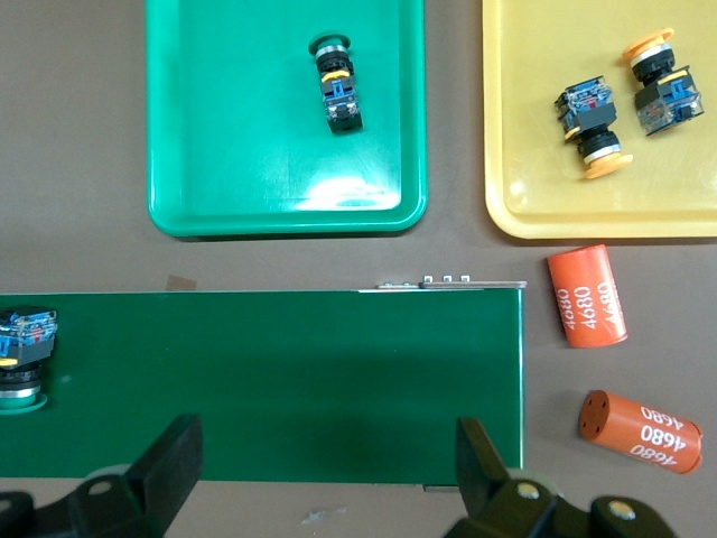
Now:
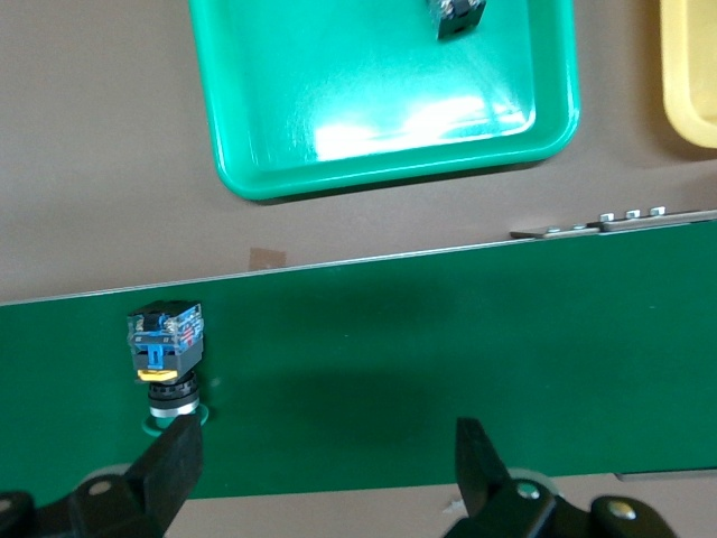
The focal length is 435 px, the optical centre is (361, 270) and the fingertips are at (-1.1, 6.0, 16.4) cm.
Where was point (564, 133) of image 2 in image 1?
[413, 213]
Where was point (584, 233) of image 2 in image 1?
[408, 288]
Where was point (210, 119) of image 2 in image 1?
[148, 169]
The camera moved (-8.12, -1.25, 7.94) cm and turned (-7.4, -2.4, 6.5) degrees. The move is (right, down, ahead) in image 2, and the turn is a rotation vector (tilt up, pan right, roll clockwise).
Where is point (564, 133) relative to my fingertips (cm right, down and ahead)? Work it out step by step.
In image 1: (413, 213)
Lens distortion: small
Without the rotation = (413, 213) rotated by (7.4, 2.4, -6.5) degrees = (423, 147)
Parallax in x = 423 - 564 = -141 px
Pixels from centre = 423 - 361 = 62 px
Depth = (focal length × move right - pixels from centre × move ahead) / parallax = (435 × (-8.12) - 62 × 7.94) / (-141) = (-3532.2 - 492.28) / (-141) = -4024.48 / (-141) = 28.5 cm
Right of the camera ≈ 13.4 cm
Down from the camera ≈ -9.1 cm
Offset = (right, down, depth) - fingertips = (13.4, -9.1, 28.5) - (-1.1, 6.0, 16.4) = (14.5, -15.1, 12.1) cm
Between the fingers? no
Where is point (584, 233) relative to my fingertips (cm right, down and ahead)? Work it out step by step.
In image 1: (408, 288)
Lens distortion: small
Without the rotation = (408, 288) rotated by (7.4, 2.4, -6.5) degrees = (425, 225)
Parallax in x = 425 - 584 = -159 px
Pixels from centre = 425 - 361 = 64 px
Depth = (focal length × move right - pixels from centre × move ahead) / parallax = (435 × (-8.12) - 64 × 7.94) / (-159) = (-3532.2 - 508.16) / (-159) = -4040.36 / (-159) = 25.4 cm
Right of the camera = (x - centre x) × depth / focal length = (584 - 361) × 25.4 / 435 = 13.0 cm
Down from the camera = (y - centre y) × depth / focal length = (233 - 270) × 25.4 / 435 = -2.2 cm
Offset = (right, down, depth) - fingertips = (13.0, -2.2, 25.4) - (-1.1, 6.0, 16.4) = (14.1, -8.2, 9.0) cm
Between the fingers? no
